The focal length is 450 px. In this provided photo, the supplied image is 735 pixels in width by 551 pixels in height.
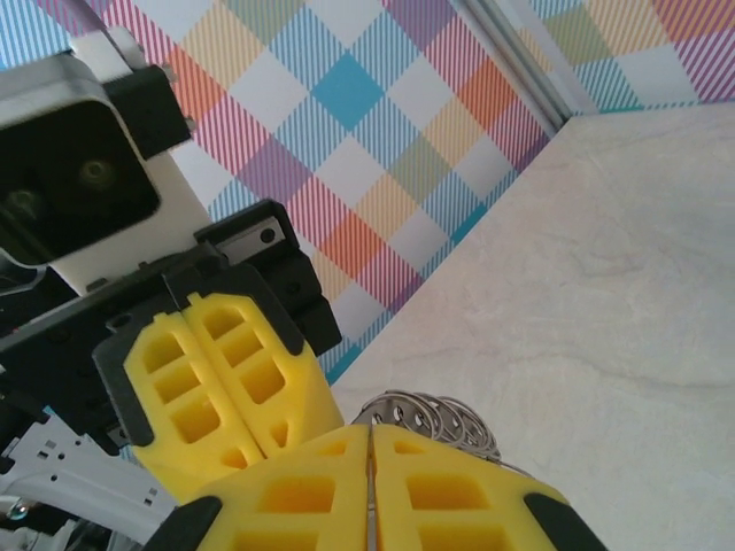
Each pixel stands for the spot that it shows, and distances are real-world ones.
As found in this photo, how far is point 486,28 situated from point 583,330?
53.3 cm

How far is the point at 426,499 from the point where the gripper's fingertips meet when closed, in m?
0.022

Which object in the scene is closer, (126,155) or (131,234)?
(126,155)

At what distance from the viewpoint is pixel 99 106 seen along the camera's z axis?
10.8 cm

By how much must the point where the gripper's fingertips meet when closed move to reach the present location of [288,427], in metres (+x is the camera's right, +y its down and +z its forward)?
(-0.020, 0.002, 0.019)

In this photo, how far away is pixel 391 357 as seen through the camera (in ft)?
2.272

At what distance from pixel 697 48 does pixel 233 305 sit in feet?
2.103

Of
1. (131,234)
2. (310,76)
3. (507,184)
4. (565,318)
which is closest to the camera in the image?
(131,234)

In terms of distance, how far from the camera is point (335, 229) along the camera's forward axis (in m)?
0.764

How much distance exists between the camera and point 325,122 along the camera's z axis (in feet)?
2.342

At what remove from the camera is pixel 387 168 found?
0.761 m

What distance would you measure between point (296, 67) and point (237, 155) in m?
0.162

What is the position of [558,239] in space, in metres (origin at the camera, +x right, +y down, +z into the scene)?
(0.256, -0.049, 0.585)

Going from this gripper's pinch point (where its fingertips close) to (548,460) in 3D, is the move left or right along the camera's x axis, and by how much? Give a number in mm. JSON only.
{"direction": "right", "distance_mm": 166}

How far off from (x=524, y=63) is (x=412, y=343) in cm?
50.5

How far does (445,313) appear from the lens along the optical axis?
2.172 ft

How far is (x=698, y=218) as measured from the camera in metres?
0.448

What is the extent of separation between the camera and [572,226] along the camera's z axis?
57.9 cm

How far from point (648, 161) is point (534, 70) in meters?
0.296

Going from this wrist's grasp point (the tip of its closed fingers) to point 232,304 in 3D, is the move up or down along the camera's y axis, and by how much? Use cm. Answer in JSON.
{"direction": "up", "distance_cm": 2.7}

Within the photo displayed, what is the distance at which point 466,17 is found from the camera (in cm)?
72.9

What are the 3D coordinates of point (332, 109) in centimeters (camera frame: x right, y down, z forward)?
(-4.7, -26.5, 71.2)

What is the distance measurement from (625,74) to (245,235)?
67.9 cm

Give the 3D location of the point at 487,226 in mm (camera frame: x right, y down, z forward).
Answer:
(203, -82, 730)

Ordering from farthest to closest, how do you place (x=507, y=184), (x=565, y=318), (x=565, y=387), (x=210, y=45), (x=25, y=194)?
(x=507, y=184) → (x=210, y=45) → (x=565, y=318) → (x=565, y=387) → (x=25, y=194)

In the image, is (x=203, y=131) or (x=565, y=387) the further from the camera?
(x=203, y=131)

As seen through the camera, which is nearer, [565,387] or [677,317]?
[677,317]
